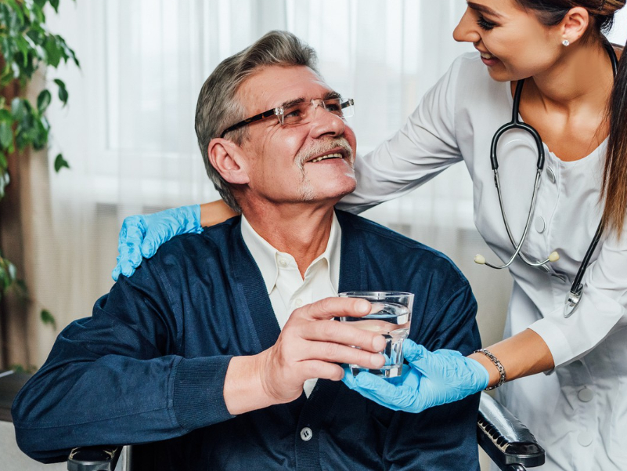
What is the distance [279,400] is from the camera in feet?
4.10

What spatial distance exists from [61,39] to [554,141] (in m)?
1.81

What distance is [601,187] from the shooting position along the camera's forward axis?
1450 mm

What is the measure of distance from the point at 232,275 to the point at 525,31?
25.8 inches

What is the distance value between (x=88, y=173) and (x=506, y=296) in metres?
1.57

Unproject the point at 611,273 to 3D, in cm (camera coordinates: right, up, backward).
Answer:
(53, -7, -143)

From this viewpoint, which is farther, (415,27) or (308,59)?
(415,27)

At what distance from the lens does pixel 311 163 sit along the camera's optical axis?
1.51m

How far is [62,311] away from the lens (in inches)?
126

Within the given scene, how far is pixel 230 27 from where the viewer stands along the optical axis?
2.77 meters

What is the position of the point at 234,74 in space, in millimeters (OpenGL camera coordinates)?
(-146, 302, -1593)

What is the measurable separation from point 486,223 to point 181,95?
1.53 metres

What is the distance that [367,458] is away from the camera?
1.44 metres

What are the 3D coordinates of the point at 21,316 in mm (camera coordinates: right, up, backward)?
(-1097, -306, -3296)

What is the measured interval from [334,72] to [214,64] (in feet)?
1.45

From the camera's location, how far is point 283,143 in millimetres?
1520

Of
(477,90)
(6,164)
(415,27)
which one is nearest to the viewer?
(477,90)

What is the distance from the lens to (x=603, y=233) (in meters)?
1.45

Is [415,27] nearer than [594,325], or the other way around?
[594,325]

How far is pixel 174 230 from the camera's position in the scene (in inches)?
65.0

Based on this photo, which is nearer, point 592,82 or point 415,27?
point 592,82

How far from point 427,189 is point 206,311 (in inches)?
45.9

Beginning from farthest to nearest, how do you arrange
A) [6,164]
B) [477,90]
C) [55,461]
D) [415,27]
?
[6,164]
[415,27]
[477,90]
[55,461]
